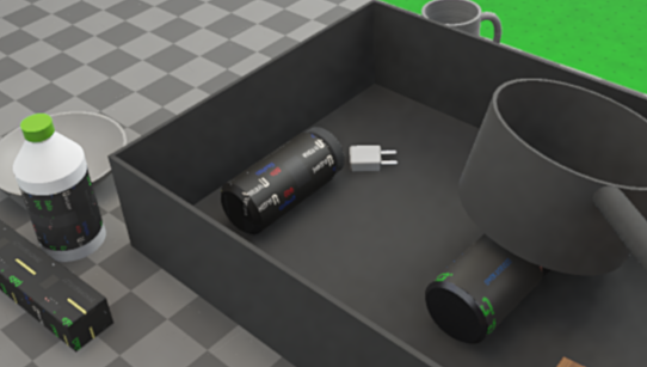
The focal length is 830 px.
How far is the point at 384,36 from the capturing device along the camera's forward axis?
1.03 meters

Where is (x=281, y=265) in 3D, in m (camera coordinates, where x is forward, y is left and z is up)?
(0.669, 0.034, -0.066)

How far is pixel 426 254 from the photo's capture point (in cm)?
83.9

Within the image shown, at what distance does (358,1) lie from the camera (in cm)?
126.6

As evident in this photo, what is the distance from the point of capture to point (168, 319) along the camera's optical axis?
0.79 metres

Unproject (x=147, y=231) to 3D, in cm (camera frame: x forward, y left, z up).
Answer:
(81.9, 17.5, -4.7)

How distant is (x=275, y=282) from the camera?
68.6 centimetres

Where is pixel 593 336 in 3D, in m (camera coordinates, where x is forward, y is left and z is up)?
(0.750, -0.240, -0.136)

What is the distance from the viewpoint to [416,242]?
33.57 inches

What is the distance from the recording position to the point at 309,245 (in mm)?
855

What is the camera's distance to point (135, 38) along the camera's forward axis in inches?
47.75

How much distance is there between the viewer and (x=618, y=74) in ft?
8.75
